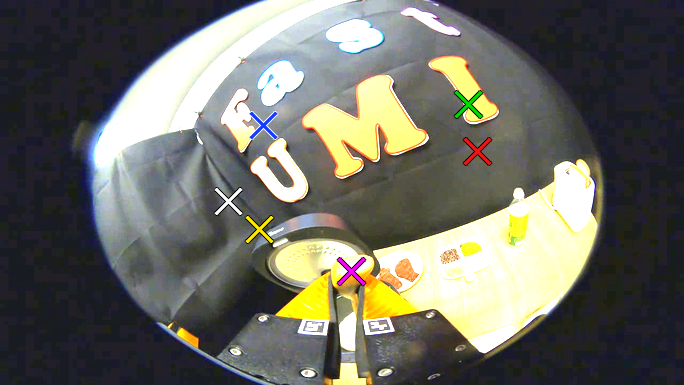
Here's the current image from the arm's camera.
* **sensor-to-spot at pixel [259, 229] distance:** 37.5 inches
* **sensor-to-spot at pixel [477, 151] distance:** 18.4 inches
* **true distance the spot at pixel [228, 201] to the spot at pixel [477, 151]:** 50.5 inches
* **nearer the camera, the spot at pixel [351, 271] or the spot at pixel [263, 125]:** the spot at pixel [351, 271]
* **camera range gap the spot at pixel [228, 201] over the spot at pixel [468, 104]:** 18.7 inches
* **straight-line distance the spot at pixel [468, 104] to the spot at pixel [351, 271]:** 27.1 inches
